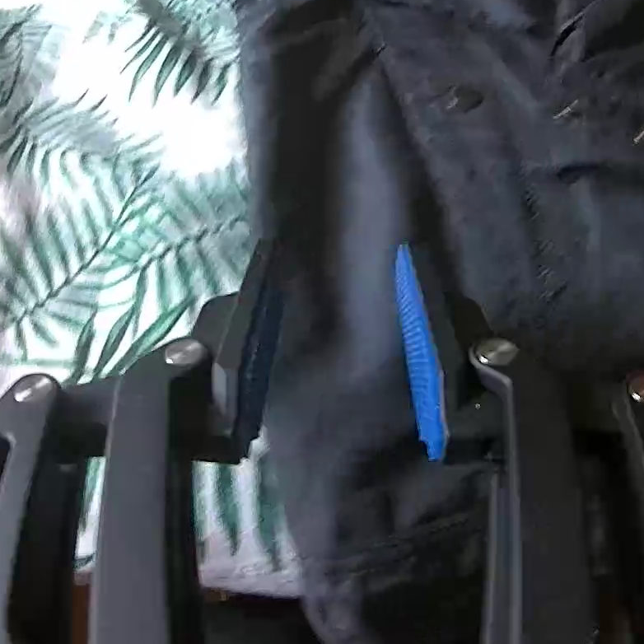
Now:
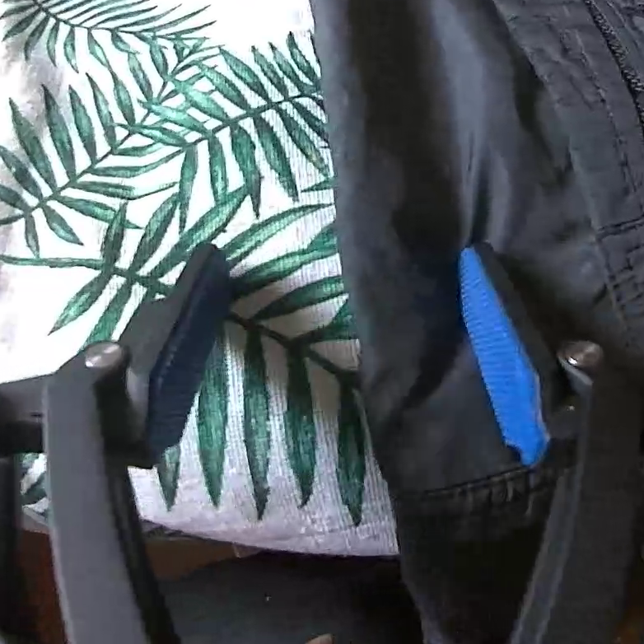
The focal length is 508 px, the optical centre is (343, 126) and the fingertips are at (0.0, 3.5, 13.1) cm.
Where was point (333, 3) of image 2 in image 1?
[264, 140]
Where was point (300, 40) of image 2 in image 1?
[238, 168]
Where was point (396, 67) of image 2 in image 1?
[314, 200]
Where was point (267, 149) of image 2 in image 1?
[204, 270]
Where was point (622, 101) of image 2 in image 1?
[519, 221]
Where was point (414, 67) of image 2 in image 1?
[328, 201]
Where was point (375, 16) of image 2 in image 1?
[301, 150]
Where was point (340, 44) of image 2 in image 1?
[265, 180]
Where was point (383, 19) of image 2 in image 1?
[308, 152]
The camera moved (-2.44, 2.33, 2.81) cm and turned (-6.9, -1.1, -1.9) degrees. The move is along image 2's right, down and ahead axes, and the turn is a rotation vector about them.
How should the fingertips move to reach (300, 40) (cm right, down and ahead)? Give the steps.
Match in image 1: (238, 168)
Lens distortion: small
Without the rotation = (238, 168) rotated by (6.9, 1.1, 1.9) degrees = (248, 103)
Shift in y = 103 − 40 = 63 px
Pixels from centre = 103 − 126 = -23 px
Depth = (focal length × move down − pixels from centre × move ahead) ÷ shift = (508 × 2.33 − (-23) × 2.81) ÷ 63 = (1183.64 − (-64.63)) ÷ 63 = 1248.27 ÷ 63 = 19.8 cm
Right of the camera = (x − centre x) × depth ÷ focal length = (300 − 343) × 19.8 ÷ 508 = -1.7 cm
Down from the camera = (y − centre y) × depth ÷ focal length = (40 − 126) × 19.8 ÷ 508 = -3.4 cm
From the fingertips = (right, down, depth) − fingertips = (-1.7, -3.4, 19.8) − (0.0, 3.5, 13.1) = (-1.7, -6.9, 6.7) cm
Between the fingers? no
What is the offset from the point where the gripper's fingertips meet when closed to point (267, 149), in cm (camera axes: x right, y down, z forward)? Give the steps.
Match in image 1: (204, 270)
Lens distortion: too large to triangulate
Depth ≈ 14.9 cm
Right of the camera = (x − centre x) × depth ÷ focal length = (267 − 343) × 14.9 ÷ 508 = -2.2 cm
Down from the camera = (y − centre y) × depth ÷ focal length = (149 − 126) × 14.9 ÷ 508 = 0.7 cm
From the fingertips = (right, down, depth) − fingertips = (-2.2, 0.7, 14.9) − (0.0, 3.5, 13.1) = (-2.2, -2.8, 1.8) cm
Between the fingers? no
